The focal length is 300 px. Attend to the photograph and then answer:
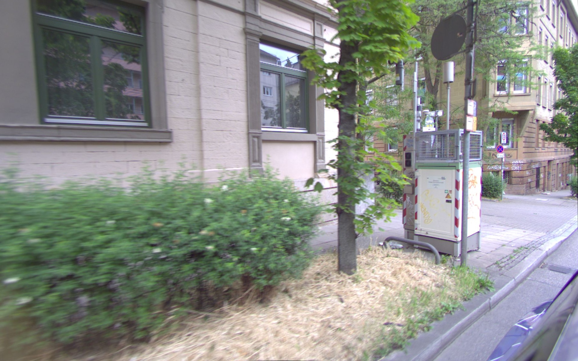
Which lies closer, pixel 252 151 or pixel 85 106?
pixel 85 106

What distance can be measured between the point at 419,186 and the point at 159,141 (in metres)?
4.42

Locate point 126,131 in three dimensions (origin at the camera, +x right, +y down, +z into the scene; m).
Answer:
(-2.32, -0.65, 4.37)

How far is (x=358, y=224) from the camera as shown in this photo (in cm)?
750

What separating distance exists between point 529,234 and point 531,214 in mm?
5053

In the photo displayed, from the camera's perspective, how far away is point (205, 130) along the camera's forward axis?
5.20 metres

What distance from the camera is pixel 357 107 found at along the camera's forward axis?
3.31 metres

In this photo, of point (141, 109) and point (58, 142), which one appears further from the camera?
point (141, 109)

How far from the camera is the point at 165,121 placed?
4774 millimetres

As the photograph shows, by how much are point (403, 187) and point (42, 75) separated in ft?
15.4

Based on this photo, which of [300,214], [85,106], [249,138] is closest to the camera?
[85,106]

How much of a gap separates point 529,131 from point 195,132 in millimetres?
23485

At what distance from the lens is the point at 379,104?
3.16 m

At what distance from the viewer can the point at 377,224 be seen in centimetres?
757

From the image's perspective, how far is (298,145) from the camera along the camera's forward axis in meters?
6.68

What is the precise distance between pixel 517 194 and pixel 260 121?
19732 millimetres

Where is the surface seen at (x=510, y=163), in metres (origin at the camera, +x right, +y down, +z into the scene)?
(14.74, -0.87, 19.55)

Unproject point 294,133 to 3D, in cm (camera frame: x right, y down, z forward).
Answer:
(22, -95, 678)

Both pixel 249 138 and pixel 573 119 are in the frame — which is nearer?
pixel 249 138

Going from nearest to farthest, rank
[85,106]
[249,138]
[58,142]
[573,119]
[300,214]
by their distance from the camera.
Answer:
[58,142]
[85,106]
[249,138]
[300,214]
[573,119]

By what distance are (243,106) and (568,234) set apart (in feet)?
28.4

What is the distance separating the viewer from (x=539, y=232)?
24.6ft

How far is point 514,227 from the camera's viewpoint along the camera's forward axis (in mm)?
7934
